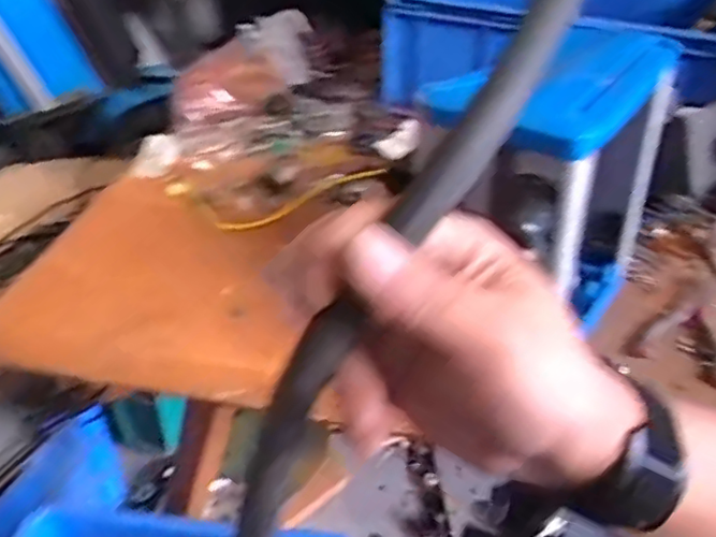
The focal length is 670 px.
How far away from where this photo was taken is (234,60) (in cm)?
88.8

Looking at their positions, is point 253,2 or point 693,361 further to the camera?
point 253,2

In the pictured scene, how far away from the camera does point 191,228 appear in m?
0.774

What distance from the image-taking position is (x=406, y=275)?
0.666ft

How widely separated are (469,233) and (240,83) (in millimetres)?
741

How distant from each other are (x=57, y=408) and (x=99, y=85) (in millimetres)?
608

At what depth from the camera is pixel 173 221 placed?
2.558ft

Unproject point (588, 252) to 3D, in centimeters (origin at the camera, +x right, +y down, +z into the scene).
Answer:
(24.1, -1.6, 69.1)

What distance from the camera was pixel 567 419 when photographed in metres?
0.216

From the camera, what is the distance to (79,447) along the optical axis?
104.0 cm

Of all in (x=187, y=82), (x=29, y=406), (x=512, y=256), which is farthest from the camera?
(x=29, y=406)

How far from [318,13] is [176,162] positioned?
25.93 inches

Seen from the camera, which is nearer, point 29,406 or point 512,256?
point 512,256

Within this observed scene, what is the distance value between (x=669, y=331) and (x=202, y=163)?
1.923 ft

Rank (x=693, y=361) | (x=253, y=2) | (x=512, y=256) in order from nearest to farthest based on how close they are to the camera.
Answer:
(x=512, y=256)
(x=693, y=361)
(x=253, y=2)

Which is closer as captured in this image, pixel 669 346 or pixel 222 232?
pixel 669 346

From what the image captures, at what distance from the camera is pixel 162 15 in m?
1.511

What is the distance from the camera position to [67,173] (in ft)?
4.208

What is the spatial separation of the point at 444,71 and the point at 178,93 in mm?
350

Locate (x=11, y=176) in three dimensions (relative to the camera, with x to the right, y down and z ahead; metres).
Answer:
(-0.630, -0.167, 1.262)

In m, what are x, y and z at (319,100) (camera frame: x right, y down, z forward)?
(-0.052, -0.227, 0.915)

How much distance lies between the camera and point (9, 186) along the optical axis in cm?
125.9

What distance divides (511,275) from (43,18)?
4.093ft
